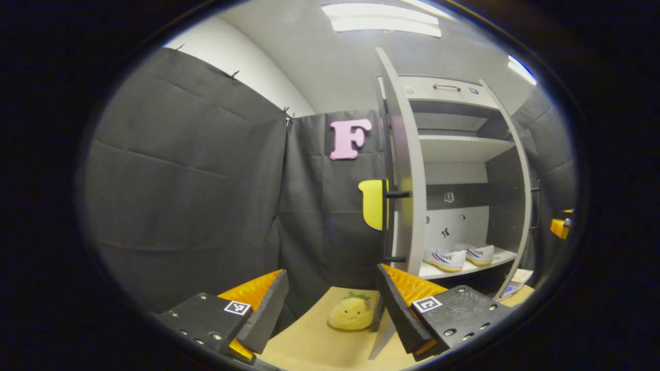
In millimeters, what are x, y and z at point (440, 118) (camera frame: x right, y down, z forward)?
(473, -329, 531)

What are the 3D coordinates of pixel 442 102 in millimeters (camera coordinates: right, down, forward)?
(409, -343, 419)

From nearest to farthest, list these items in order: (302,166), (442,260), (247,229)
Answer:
1. (442,260)
2. (247,229)
3. (302,166)

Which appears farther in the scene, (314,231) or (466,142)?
(314,231)

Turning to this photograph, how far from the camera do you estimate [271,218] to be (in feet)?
3.290

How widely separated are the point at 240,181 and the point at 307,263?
28.52 inches

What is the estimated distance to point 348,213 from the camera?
1.014m

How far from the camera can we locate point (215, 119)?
2.105 ft

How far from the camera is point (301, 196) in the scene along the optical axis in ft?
3.581

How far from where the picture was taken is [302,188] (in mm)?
1106

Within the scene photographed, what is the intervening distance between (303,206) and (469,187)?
0.994 metres

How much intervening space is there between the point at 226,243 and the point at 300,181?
2.192ft

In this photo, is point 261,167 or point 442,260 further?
point 261,167

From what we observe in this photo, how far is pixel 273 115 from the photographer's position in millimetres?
1112

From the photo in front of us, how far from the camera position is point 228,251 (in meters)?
0.651

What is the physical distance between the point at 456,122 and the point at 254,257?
1310 millimetres

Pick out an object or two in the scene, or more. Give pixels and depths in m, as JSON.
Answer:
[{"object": "shoe cabinet", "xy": [453, 149], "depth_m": 0.484}]

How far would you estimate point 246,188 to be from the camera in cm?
85.0
